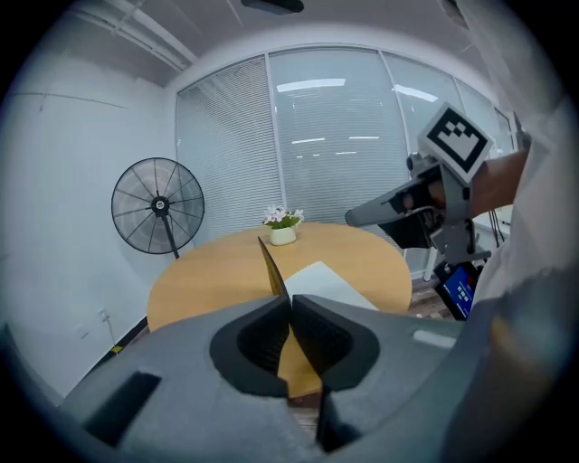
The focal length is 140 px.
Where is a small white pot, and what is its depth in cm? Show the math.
Pixel: (280, 237)
Edges: (270, 236), (295, 236)
Size in the image = 295 - 270 = 25 px
Actual size ≈ 12.0 cm
Depth = focal length * actual size / size in the image = 140 * 12.0 / 25 = 67.2 cm
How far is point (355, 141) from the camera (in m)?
0.918
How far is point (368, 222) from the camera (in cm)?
15.5
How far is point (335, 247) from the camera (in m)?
0.545
